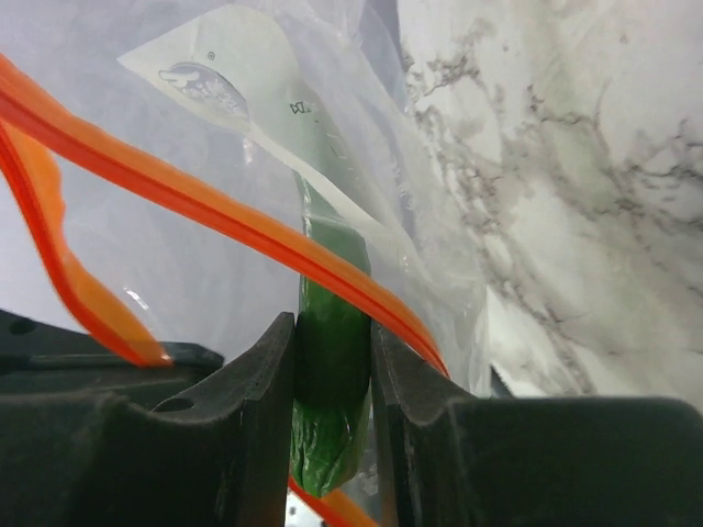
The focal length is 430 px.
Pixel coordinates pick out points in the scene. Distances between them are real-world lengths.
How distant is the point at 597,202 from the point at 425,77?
23.6 centimetres

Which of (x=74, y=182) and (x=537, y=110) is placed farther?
(x=74, y=182)

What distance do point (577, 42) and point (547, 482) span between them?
0.644 ft

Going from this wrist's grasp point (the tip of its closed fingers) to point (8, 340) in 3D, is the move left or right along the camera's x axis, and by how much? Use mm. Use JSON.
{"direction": "left", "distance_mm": 120}

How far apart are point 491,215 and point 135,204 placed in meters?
0.417

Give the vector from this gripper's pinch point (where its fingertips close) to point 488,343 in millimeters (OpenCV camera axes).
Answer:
(117, 44, 208)

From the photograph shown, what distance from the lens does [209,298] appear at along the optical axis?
0.559 meters

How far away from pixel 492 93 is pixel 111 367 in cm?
24.2

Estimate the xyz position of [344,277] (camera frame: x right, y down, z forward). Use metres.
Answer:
(-0.003, 0.003, 0.124)

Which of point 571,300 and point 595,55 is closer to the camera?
point 595,55

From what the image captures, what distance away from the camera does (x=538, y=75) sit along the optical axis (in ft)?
0.677

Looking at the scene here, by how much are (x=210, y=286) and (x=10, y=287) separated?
0.748 ft

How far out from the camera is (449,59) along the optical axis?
31.2 cm

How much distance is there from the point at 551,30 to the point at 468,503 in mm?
213

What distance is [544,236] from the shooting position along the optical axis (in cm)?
23.4

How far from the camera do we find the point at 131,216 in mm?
513

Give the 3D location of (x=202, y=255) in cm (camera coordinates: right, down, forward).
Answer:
(-19.1, -1.3, 54.2)

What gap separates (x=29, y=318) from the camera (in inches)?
6.50

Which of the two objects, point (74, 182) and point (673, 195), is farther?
point (74, 182)

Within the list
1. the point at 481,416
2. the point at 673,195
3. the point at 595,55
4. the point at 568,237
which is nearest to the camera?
the point at 481,416

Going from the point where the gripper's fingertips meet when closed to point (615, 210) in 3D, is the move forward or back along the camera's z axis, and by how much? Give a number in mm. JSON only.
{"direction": "forward", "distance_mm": 25}

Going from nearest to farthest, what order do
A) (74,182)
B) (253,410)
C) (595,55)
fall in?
(253,410) → (595,55) → (74,182)

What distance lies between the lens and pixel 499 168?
270 millimetres

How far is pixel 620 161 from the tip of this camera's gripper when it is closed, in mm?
126

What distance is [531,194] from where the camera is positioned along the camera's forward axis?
0.238 m

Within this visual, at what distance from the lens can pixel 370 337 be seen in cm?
12.9

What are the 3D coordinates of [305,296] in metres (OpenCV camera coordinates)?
(-0.015, 0.010, 0.133)
